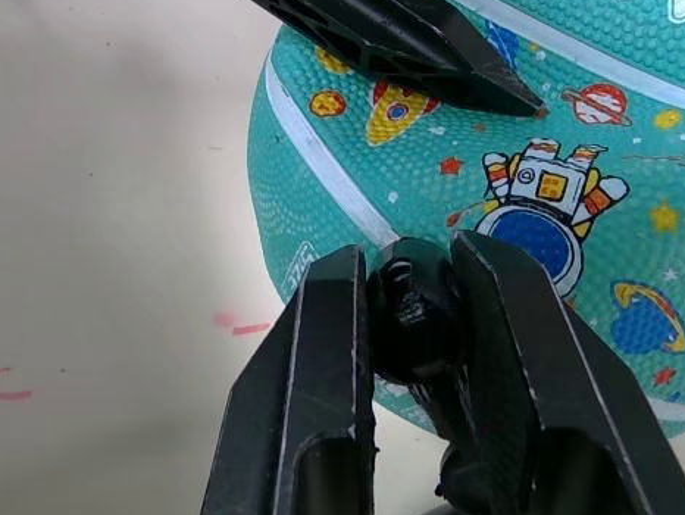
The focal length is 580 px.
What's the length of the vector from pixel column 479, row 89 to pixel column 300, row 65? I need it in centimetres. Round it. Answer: Around 5 centimetres
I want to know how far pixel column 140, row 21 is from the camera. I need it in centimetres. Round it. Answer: Around 34 centimetres
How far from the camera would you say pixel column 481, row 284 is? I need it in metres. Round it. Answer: Around 0.08 metres
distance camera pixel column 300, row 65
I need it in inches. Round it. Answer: Around 6 inches
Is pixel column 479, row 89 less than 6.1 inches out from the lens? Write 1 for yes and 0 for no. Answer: 1
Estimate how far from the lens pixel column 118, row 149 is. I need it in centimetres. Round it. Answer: Around 29 centimetres
